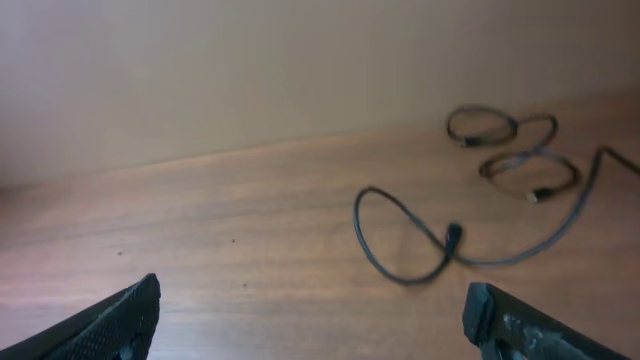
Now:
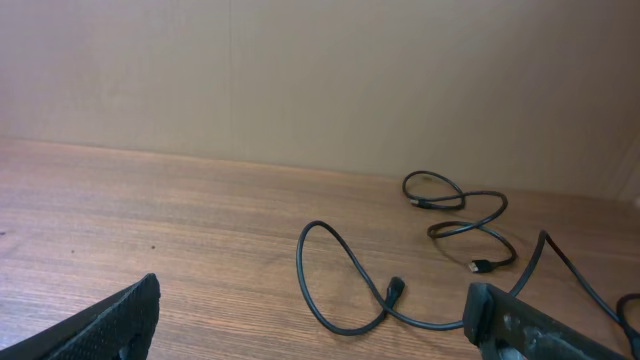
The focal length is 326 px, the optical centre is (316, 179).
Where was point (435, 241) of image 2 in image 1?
[489, 180]
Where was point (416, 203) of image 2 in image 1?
[463, 144]
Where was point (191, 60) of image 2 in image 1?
[216, 62]
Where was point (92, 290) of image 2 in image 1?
[199, 285]
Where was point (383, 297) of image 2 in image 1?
[443, 244]
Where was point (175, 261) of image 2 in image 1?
[255, 249]
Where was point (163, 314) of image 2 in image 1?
[257, 295]
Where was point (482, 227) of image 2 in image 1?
[539, 152]
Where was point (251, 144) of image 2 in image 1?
[291, 124]
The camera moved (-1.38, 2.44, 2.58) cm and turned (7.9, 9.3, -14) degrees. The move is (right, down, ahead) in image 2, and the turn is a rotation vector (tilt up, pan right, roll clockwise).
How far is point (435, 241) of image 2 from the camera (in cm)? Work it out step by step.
Match in image 1: (489, 180)
Lens distortion: small
Without the rotation = (489, 180) rotated by (-7.9, -9.3, 14) degrees = (419, 257)
Disparity in x = 419 - 435 = -16 px
Pixels from centre = 419 - 316 = 103 px
Depth = (focal length * move right - pixels from centre * move ahead) / disparity = (326 * (-1.38) - 103 * 2.58) / (-16) = (-449.88 - 265.74) / (-16) = -715.62 / (-16) = 44.7 cm
